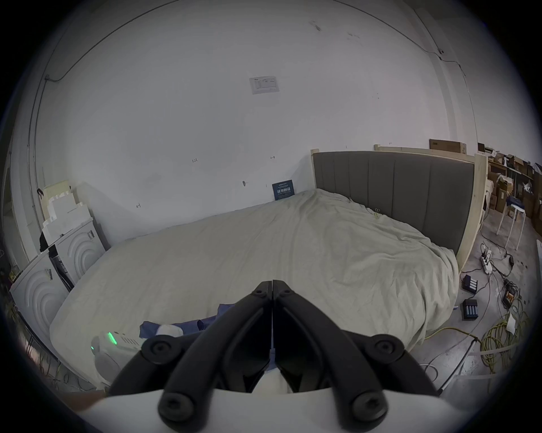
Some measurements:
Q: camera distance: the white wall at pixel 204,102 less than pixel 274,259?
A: no
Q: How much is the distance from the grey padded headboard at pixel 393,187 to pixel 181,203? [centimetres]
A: 141.3 cm
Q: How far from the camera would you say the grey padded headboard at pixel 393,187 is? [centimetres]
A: 51.4 cm
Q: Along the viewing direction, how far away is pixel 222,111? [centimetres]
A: 104.2 cm
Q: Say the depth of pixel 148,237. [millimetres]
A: 1019 mm
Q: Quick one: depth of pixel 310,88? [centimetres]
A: 109.3 cm
